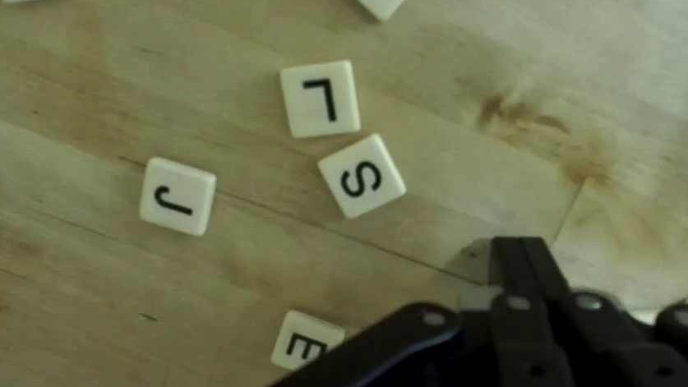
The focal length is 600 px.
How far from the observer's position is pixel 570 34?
152 millimetres

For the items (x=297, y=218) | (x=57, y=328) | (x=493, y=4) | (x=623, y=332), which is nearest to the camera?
(x=623, y=332)

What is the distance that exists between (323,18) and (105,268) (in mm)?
101

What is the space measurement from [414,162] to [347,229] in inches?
1.11

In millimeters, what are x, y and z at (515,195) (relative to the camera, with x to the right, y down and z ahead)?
(48, 1, 166)

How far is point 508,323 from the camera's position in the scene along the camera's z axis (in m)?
0.116

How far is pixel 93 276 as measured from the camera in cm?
19.2

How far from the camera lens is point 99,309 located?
0.196 metres

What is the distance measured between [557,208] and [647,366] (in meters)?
0.078

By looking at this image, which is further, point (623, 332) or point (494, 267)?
point (494, 267)

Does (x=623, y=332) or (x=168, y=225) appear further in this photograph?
(x=168, y=225)

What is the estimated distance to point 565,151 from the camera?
160 mm

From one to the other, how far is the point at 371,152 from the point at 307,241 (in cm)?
3.5

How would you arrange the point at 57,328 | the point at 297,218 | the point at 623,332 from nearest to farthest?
the point at 623,332 < the point at 297,218 < the point at 57,328

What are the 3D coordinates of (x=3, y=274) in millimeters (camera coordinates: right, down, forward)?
(-104, 25, 197)

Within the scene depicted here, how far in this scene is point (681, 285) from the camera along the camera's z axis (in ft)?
0.546

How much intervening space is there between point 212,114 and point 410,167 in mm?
56

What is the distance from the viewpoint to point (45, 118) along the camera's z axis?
179 millimetres

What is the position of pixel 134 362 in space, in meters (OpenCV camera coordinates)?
(-0.067, 0.055, 0.200)

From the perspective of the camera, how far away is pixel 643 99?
154 millimetres

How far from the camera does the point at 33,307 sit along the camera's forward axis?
0.653ft

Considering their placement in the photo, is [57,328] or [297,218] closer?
[297,218]

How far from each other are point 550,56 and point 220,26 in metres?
0.087
